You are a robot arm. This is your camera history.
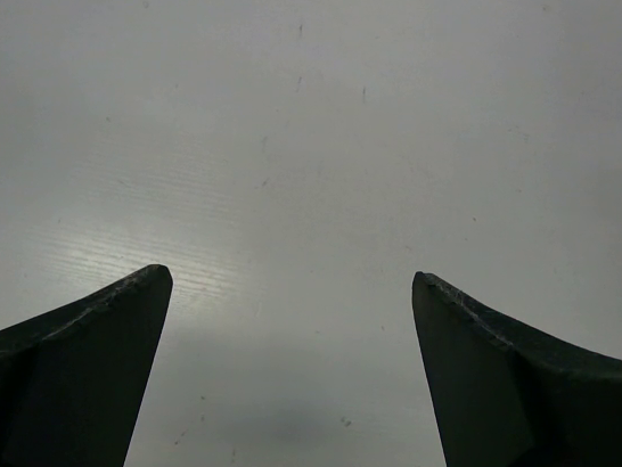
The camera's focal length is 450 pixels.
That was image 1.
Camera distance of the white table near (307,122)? approx. 41.0 cm
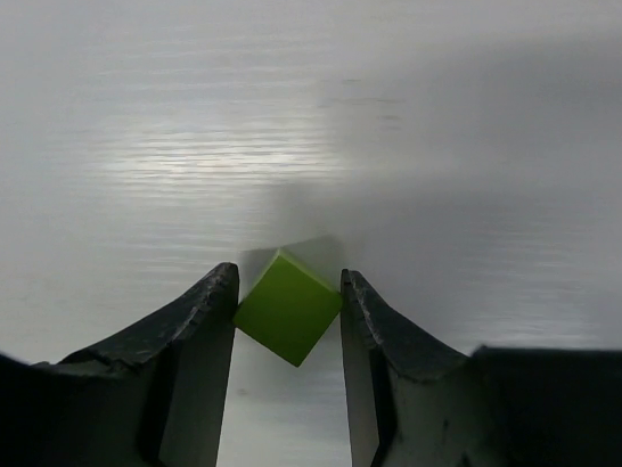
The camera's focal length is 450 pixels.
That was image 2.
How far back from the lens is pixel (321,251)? approx. 15.8 cm
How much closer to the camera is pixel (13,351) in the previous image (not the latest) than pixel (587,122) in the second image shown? 6.5 cm
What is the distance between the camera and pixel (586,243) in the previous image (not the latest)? approx. 46.0 cm
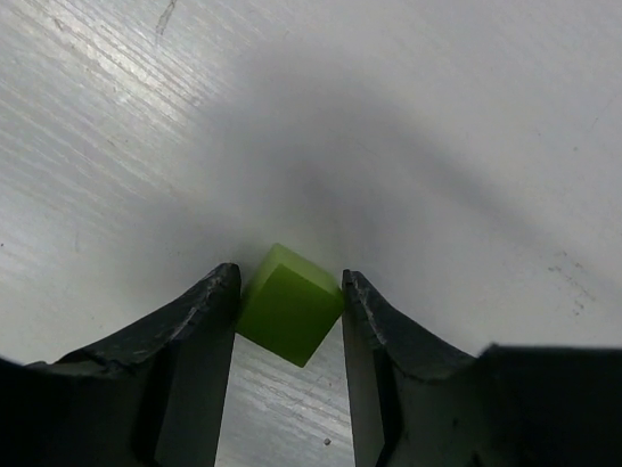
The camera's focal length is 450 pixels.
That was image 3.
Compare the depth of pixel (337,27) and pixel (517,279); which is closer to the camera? pixel (337,27)
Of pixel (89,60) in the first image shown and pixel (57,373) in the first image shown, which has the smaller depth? pixel (57,373) in the first image shown
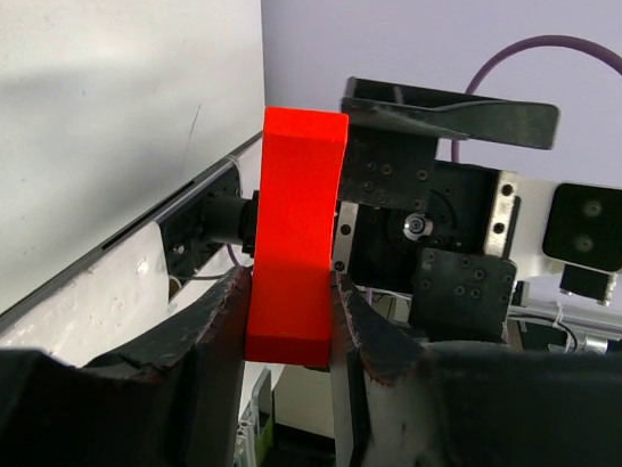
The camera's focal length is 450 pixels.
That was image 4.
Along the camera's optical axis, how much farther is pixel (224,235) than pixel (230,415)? approx. 46.6 cm
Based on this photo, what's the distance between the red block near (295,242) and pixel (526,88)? approx. 64.7 cm
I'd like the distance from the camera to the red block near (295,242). approx. 14.6 cm
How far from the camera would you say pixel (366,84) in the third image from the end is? approx. 14.6 cm
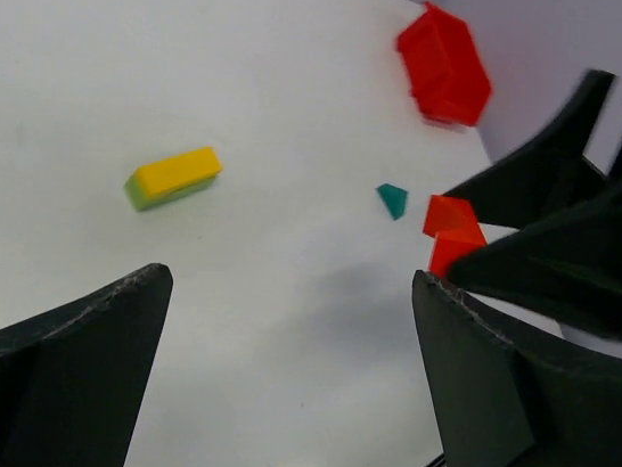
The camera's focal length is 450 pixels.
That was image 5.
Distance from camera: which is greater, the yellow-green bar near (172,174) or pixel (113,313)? the yellow-green bar near (172,174)
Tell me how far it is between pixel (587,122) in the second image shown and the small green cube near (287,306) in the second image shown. approx. 11.1 cm
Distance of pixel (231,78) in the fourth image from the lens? approx. 63.5 cm
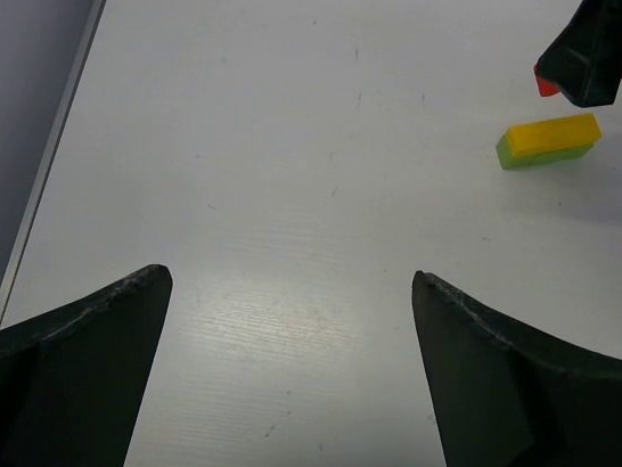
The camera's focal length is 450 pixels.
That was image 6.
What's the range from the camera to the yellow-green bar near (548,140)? approx. 38.7 cm
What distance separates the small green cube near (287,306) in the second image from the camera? approx. 13.4 cm
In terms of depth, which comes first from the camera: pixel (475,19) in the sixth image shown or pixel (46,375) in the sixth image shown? pixel (46,375) in the sixth image shown
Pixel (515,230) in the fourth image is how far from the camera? approx. 24.2 cm
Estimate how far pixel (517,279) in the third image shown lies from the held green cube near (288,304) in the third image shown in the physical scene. approx. 9.3 cm
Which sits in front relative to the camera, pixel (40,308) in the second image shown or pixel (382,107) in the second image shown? pixel (382,107) in the second image shown
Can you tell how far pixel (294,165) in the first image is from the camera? approx. 39.9 cm
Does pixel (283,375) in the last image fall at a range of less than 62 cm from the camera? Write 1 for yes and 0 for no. 1
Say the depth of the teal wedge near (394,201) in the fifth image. approx. 58.6 cm
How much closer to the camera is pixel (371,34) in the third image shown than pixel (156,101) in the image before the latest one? 28.9 cm
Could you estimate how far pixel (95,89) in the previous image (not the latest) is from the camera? approx. 39.7 cm
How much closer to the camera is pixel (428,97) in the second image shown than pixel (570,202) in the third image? 2.2 cm
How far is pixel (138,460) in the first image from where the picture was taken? approx. 32.8 cm
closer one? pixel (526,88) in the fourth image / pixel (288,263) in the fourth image pixel (288,263) in the fourth image
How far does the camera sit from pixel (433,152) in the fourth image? approx. 22.6 cm
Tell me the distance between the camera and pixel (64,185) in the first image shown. approx. 35.0 cm
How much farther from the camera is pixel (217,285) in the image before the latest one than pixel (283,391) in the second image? 23.3 cm
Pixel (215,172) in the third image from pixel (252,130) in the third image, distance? approx. 1.8 cm
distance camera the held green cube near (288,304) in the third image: approx. 13.3 cm
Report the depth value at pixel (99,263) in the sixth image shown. approx. 41.5 cm
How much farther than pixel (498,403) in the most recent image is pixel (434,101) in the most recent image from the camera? approx. 36.3 cm
